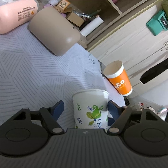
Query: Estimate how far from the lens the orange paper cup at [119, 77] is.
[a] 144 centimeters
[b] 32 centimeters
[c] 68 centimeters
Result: b
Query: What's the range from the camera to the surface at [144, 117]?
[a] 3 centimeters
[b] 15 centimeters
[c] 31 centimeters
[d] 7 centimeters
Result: d
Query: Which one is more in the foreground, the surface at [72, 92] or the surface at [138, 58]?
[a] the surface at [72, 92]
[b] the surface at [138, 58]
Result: a
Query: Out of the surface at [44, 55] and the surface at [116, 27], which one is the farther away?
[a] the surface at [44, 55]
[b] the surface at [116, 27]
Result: b
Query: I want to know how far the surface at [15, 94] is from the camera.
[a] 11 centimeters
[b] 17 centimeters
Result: a
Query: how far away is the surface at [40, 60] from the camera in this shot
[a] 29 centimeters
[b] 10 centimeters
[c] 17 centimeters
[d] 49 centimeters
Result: c
